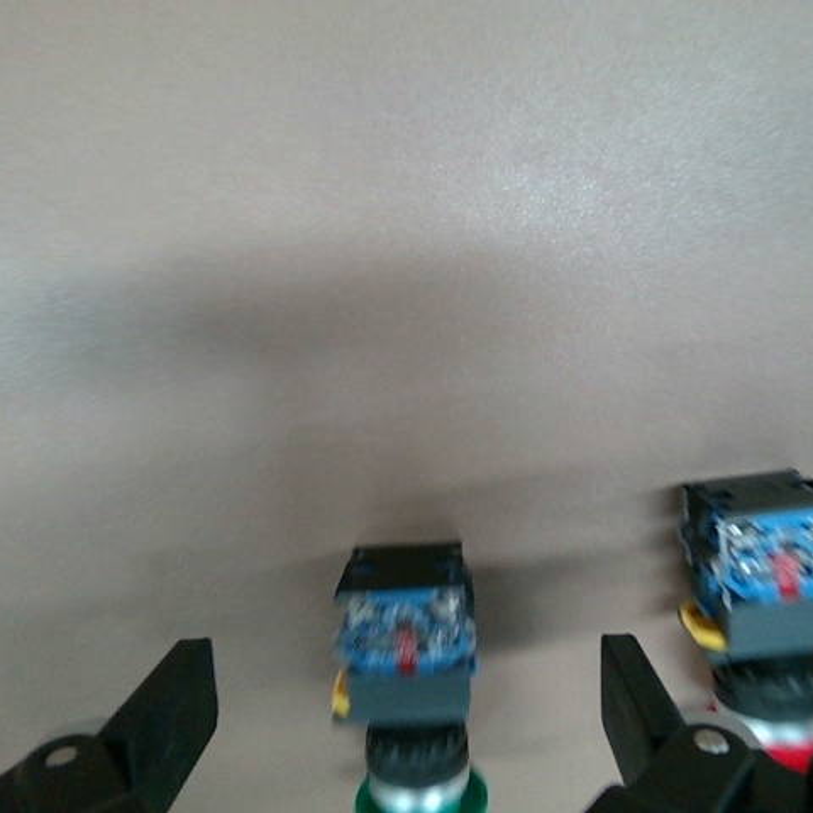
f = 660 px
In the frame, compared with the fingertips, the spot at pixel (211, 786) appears lower.
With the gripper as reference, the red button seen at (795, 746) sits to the right.
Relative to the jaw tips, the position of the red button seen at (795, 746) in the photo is lower.
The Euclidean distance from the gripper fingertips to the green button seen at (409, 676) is 0.7cm.
